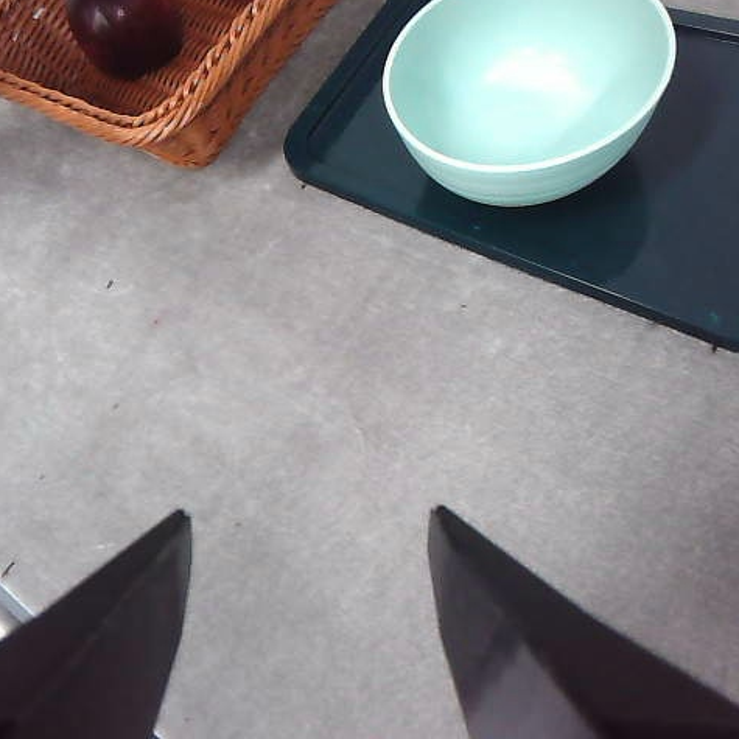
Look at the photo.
**Were the photo reflected across its vertical midline, where would the plum end up, right or left?**
right

**If this photo were placed immediately to the right of another photo, would the plum be closer to the join than to this photo's outer edge?**
yes

